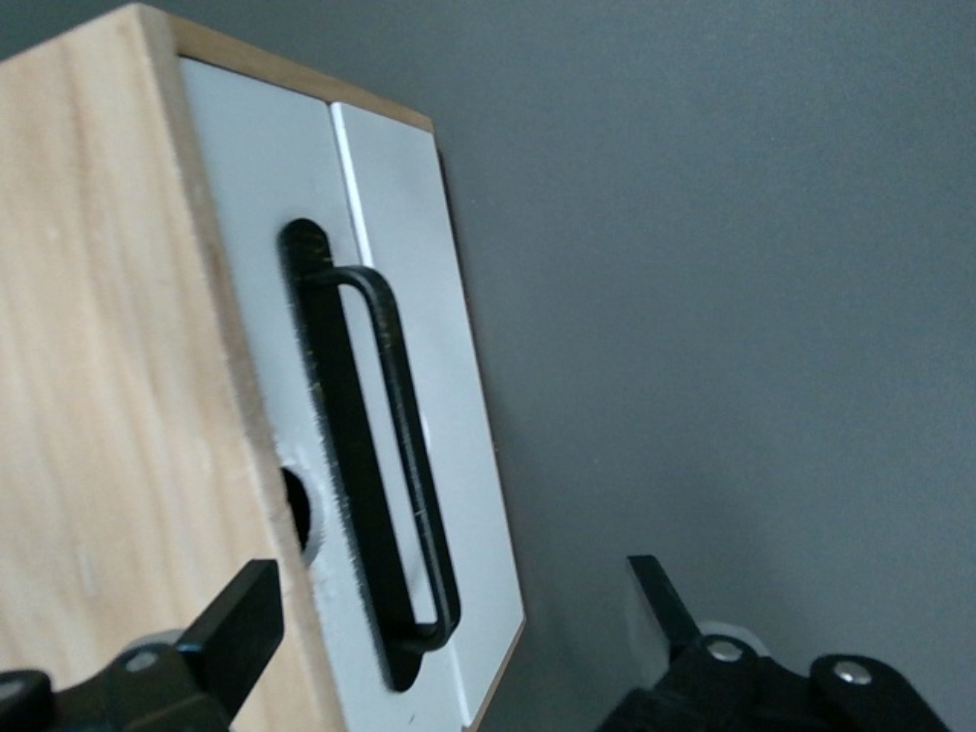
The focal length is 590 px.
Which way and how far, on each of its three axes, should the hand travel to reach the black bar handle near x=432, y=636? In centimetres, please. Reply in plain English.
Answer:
1.6 centimeters to the left, 6.0 centimeters down and 8.5 centimeters forward, gripper frame.
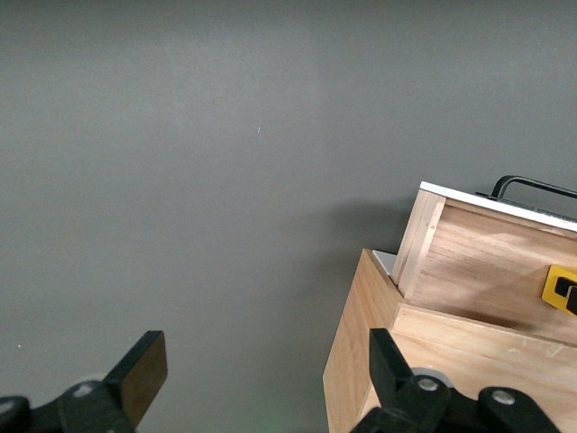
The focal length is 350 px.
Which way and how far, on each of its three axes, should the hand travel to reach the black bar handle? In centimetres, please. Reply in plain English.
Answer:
26.1 centimeters to the right, 8.7 centimeters up and 25.1 centimeters forward, gripper frame.
